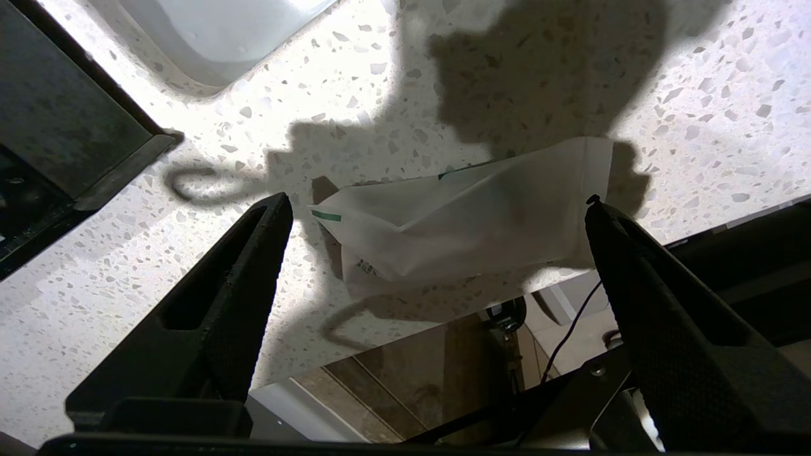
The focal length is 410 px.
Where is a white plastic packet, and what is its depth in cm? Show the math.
Pixel: (483, 219)
Edges: (341, 247), (606, 190)
Apparent size = sqrt((606 - 341)^2 + (247 - 190)^2) = 271 px
Physical size: about 9.3 cm
Depth = focal length * physical size / apparent size = 410 * 9.3 / 271 = 14.1 cm
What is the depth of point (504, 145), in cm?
13.5
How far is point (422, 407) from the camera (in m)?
0.835
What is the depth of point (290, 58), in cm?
12.7
